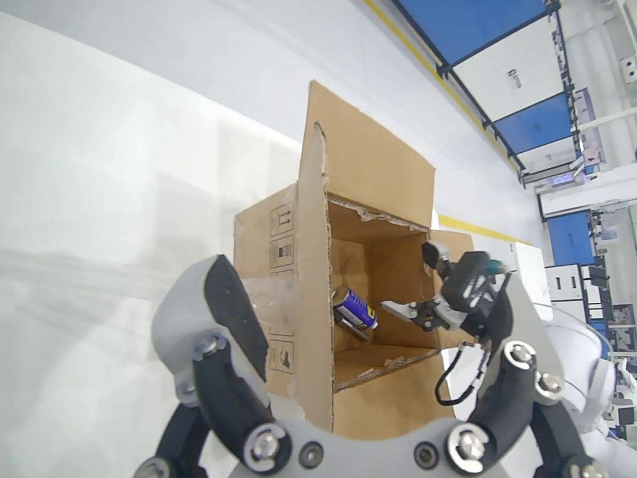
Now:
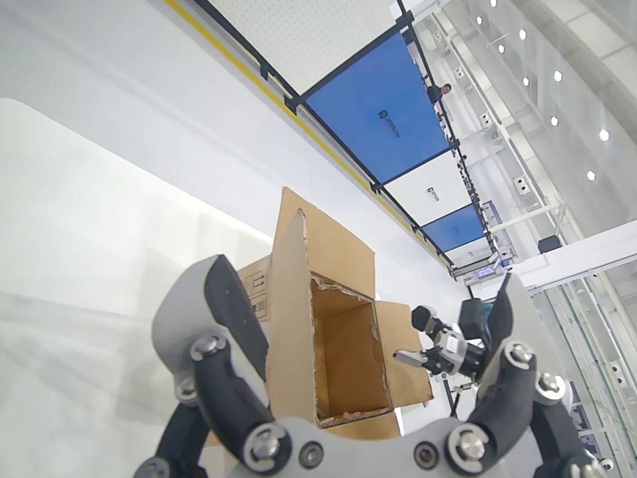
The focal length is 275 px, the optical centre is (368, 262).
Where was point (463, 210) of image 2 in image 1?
[549, 101]
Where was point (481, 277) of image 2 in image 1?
[556, 185]
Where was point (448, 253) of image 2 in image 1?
[521, 155]
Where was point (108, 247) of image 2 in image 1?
[113, 178]
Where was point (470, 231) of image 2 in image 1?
[554, 129]
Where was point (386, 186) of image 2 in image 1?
[456, 68]
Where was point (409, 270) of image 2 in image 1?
[473, 175]
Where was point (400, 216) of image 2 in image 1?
[469, 108]
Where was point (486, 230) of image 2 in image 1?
[574, 127]
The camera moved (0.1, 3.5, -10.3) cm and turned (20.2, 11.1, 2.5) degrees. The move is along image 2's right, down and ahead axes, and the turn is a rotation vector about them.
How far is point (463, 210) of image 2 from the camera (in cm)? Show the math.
In image 1: (549, 101)
Lens distortion: too large to triangulate
Depth by eye ≈ 428.5 cm
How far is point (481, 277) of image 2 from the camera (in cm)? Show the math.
In image 1: (556, 185)
Lens distortion: small
Without the rotation = (556, 185) rotated by (-20.2, -11.1, -2.5) degrees = (480, 281)
Parallax in y = 281 − 277 = 4 px, too small to triangulate
Depth by eye ≈ 627.8 cm
